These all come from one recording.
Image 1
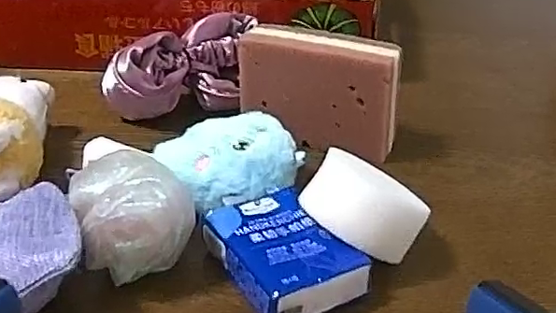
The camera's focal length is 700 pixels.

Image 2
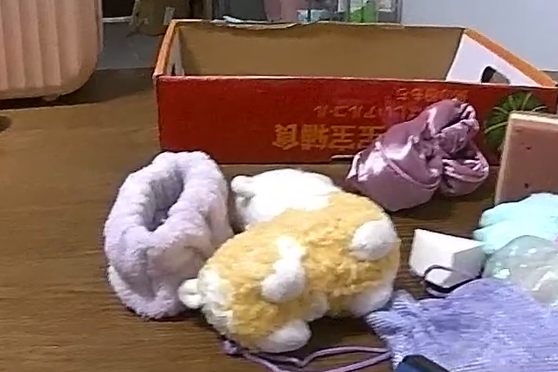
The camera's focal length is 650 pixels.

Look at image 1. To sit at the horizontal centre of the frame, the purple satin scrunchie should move right.
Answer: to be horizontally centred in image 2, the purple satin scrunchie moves left.
